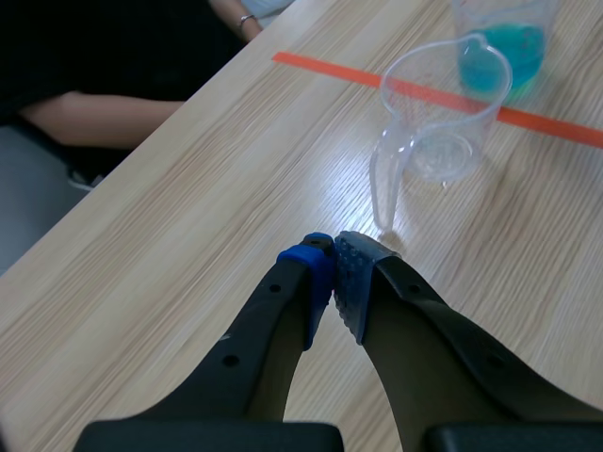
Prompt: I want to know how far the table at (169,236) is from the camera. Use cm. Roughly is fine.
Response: 39 cm

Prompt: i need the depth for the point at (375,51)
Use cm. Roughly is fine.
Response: 46 cm

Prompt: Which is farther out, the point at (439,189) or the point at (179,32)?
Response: the point at (179,32)

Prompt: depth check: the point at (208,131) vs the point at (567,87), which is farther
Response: the point at (208,131)

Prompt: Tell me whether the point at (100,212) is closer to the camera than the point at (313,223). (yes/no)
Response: no

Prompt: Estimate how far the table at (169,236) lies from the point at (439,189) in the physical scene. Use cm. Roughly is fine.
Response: 27 cm

